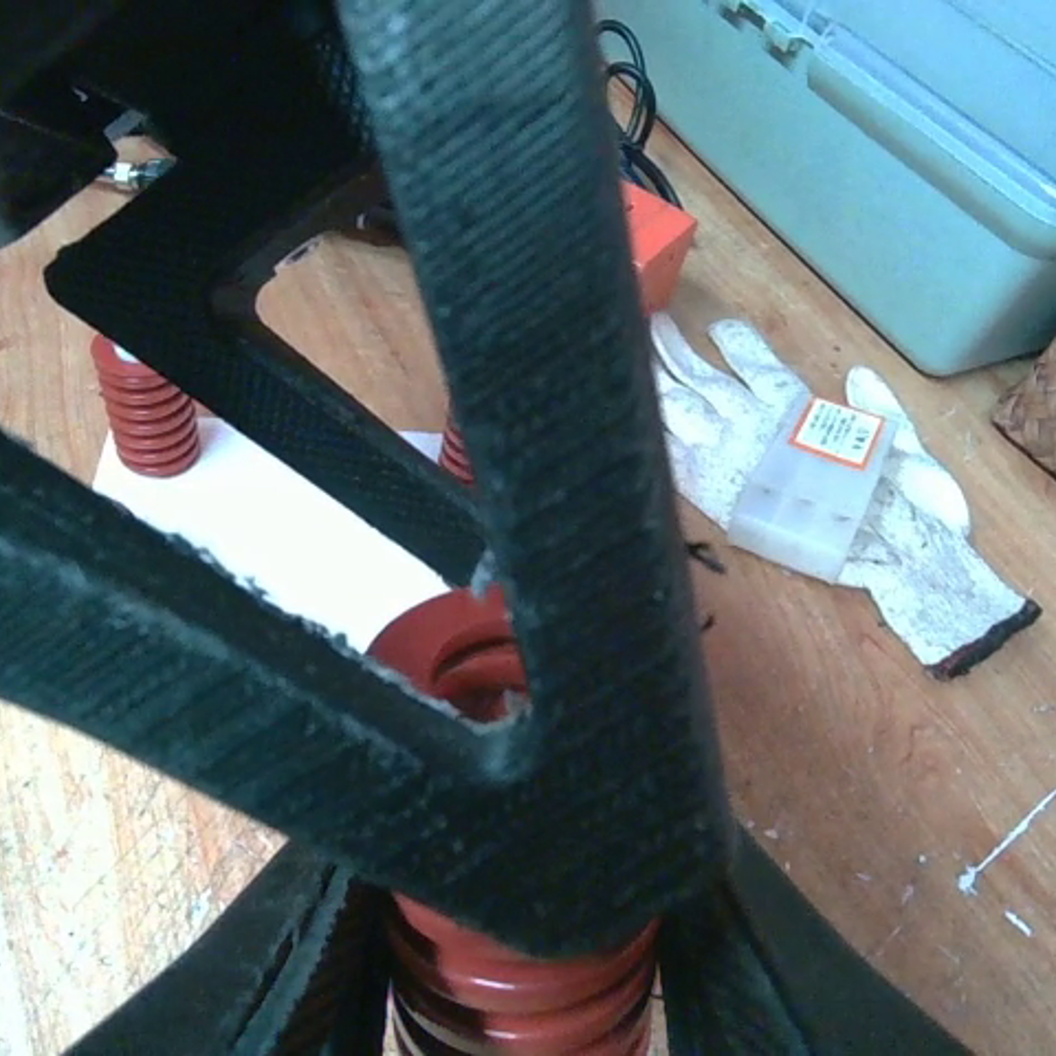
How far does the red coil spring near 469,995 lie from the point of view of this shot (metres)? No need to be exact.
0.07m or so.
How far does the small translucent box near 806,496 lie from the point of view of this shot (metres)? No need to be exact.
0.35m or so.
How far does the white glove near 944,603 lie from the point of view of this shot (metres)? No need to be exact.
0.36m or so.
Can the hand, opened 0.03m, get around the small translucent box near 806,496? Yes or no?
no
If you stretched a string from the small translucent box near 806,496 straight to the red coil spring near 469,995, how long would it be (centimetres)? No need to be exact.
~31cm
